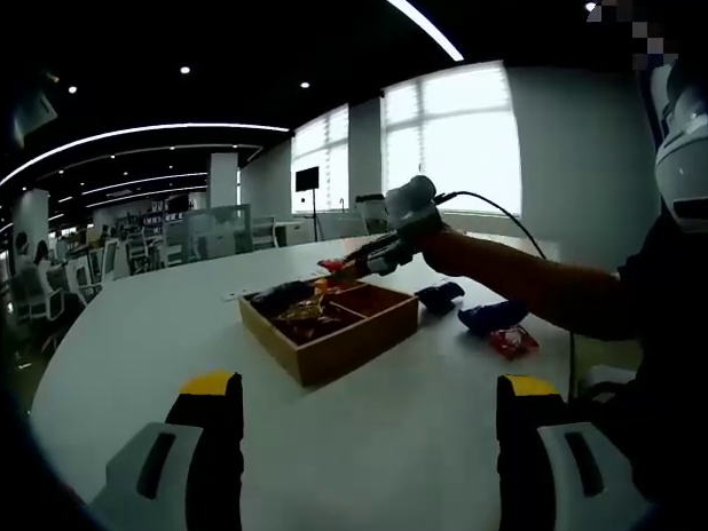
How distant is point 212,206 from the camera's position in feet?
15.389

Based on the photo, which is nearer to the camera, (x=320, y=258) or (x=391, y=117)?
(x=320, y=258)

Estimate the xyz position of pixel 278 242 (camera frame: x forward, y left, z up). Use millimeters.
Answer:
(3474, 1126, 351)

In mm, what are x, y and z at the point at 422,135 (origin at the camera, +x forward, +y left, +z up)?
(2456, -786, 1537)

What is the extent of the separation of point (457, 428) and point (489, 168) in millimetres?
2504

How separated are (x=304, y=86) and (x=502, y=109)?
7.483ft

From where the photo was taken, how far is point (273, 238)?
3317mm

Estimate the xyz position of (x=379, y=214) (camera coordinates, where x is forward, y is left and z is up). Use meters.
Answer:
(2.511, -0.272, 0.542)

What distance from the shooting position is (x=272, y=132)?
14.766ft

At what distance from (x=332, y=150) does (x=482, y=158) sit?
7.935 ft

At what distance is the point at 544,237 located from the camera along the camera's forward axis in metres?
1.704

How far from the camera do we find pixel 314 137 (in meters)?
3.866

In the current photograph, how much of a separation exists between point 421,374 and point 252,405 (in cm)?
17.8

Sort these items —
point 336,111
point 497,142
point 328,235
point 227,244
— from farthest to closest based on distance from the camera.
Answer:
point 336,111 → point 497,142 → point 328,235 → point 227,244

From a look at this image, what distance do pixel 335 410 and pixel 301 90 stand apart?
4107 mm

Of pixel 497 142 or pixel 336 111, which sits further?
pixel 336 111

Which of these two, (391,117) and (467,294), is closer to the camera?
(467,294)

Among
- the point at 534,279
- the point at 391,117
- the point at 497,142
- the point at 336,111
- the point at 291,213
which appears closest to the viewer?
the point at 534,279

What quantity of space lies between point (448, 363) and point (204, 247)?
133.8 centimetres

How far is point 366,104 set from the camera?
9.410 feet

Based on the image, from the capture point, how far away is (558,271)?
236 millimetres

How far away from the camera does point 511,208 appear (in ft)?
6.343

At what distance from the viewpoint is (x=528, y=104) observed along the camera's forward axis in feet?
4.770
